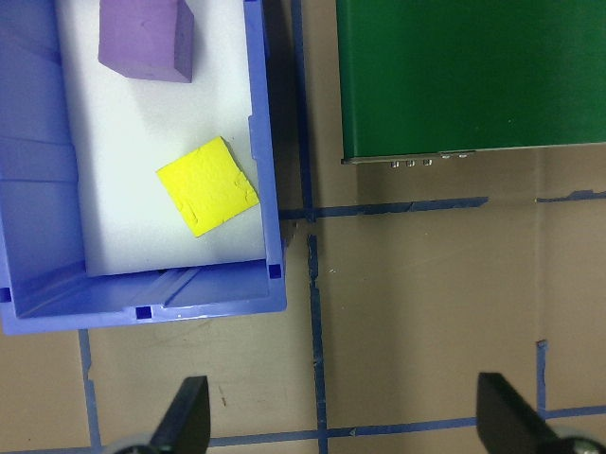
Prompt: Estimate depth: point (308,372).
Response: Around 46.3 centimetres.

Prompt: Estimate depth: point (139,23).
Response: Around 33.1 centimetres.

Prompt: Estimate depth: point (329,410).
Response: Around 46.8 centimetres.

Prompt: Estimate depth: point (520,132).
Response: Around 36.9 centimetres.

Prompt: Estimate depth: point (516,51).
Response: Around 36.3 centimetres.

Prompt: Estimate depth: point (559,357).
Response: Around 46.8 centimetres.

